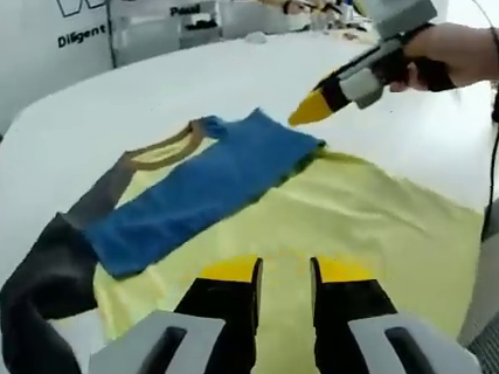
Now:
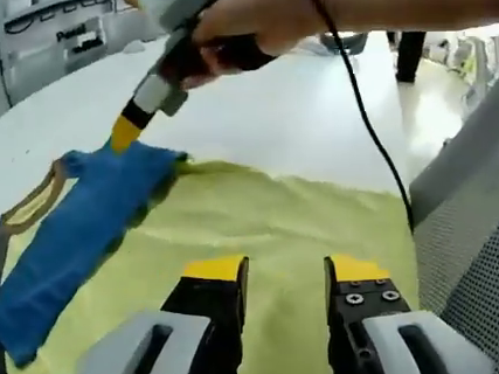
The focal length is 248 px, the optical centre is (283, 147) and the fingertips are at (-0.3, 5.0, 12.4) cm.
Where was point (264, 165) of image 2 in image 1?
[383, 165]
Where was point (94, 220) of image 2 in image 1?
[235, 174]
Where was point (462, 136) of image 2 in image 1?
out of view
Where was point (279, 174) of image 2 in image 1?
[395, 175]
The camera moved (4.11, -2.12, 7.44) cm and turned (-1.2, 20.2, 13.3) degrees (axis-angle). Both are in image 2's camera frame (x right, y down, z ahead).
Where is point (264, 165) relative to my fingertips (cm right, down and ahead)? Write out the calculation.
Match in image 1: (383, 165)
Lens distortion: too large to triangulate
Estimated depth ≈ 27.8 cm
Right of the camera = (x − centre x) × depth ÷ focal length = (264 − 283) × 27.8 ÷ 248 = -2.1 cm
Down from the camera = (y − centre y) × depth ÷ focal length = (165 − 147) × 27.8 ÷ 248 = 2.0 cm
Offset = (right, down, depth) − fingertips = (-2.1, 2.0, 27.8) − (-0.3, 5.0, 12.4) = (-1.8, -3.0, 15.4) cm
Would closing now pinch that exact spot? no
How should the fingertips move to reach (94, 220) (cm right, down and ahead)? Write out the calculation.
Match in image 1: (235, 174)
Lens distortion: too large to triangulate
Estimated depth ≈ 18.5 cm
Right of the camera ≈ -18.8 cm
Down from the camera ≈ 7.2 cm
Offset = (right, down, depth) − fingertips = (-18.8, 7.2, 18.5) − (-0.3, 5.0, 12.4) = (-18.5, 2.2, 6.1) cm
Would closing now pinch that exact spot? no
